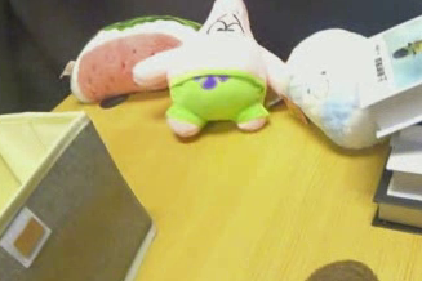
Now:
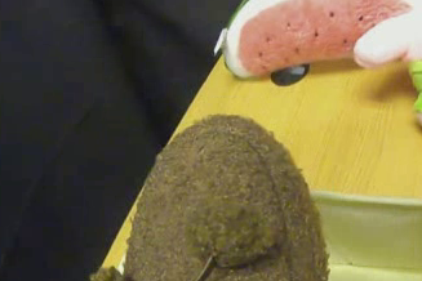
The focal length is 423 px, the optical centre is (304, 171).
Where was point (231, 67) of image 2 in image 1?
[75, 93]
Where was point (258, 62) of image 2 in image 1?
[88, 87]
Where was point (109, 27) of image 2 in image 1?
[12, 61]
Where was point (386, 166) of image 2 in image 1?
[139, 157]
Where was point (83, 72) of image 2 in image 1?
out of view
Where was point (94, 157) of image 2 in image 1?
out of view
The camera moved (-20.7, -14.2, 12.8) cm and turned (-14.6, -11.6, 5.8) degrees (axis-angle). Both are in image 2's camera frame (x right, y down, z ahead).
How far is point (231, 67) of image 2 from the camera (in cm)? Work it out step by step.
Same point in image 1: (75, 93)
Lens distortion: too large to triangulate
Estimated depth ≈ 57.4 cm
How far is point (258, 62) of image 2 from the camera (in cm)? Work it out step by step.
Same point in image 1: (88, 87)
Lens distortion: too large to triangulate
Estimated depth ≈ 54.0 cm
